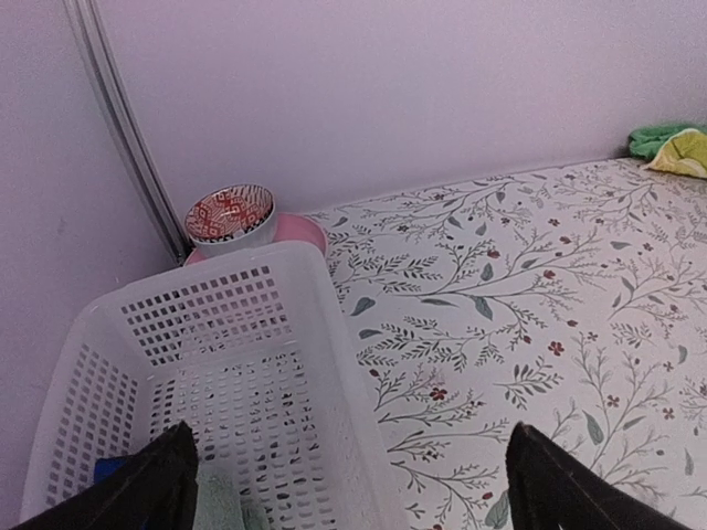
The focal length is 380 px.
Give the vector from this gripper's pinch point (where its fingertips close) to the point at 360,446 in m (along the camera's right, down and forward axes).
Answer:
(0.005, 0.052, 0.098)

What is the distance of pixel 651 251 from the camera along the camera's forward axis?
393mm

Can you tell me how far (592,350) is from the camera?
1.026ft

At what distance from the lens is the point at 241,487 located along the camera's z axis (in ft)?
0.874

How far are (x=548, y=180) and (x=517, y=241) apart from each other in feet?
0.585

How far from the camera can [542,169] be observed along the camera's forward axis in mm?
575

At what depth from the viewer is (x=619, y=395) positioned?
0.271m

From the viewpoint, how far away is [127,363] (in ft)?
1.121

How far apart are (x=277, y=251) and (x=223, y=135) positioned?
25.9 centimetres

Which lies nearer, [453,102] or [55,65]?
[55,65]

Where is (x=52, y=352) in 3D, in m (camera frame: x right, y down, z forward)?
(-0.273, 0.085, 0.263)

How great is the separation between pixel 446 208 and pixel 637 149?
0.413m

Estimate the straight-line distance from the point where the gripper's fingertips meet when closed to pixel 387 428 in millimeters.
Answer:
227

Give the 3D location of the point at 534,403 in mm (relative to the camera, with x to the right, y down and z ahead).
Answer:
(162, 127, 289)

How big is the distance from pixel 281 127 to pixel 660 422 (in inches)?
22.37

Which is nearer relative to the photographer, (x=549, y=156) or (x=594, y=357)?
(x=594, y=357)

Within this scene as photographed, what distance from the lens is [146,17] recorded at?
0.368 meters

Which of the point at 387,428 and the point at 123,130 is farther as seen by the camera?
the point at 123,130

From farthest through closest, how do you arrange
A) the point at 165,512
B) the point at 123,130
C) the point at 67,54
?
the point at 123,130 > the point at 67,54 > the point at 165,512

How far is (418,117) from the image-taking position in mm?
523

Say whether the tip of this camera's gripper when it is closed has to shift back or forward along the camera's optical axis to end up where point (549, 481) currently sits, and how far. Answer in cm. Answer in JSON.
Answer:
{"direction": "back", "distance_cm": 2.6}

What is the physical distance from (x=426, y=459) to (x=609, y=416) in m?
0.169

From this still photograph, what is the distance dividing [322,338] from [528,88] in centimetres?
49.9

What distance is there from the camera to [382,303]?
41.0 centimetres

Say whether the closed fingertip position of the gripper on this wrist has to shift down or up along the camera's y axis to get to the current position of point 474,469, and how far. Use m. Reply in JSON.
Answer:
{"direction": "down", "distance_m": 0.115}

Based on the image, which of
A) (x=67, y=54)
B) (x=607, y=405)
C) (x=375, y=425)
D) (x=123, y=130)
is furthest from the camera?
(x=123, y=130)

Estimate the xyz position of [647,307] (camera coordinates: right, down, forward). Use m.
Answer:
(0.336, 0.054, 0.333)
